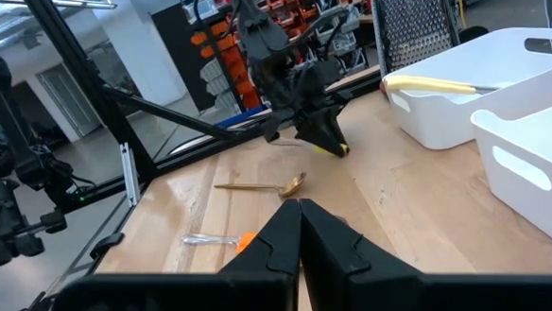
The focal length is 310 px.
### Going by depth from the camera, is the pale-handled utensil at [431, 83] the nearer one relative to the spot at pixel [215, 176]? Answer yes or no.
Yes

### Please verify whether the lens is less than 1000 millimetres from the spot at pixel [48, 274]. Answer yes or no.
No

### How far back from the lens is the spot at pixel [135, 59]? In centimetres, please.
About 474.9 centimetres

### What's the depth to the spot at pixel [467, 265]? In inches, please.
About 10.0 inches

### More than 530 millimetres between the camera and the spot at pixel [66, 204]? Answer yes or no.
Yes

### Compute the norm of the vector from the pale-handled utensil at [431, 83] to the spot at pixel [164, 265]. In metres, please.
About 0.431 metres

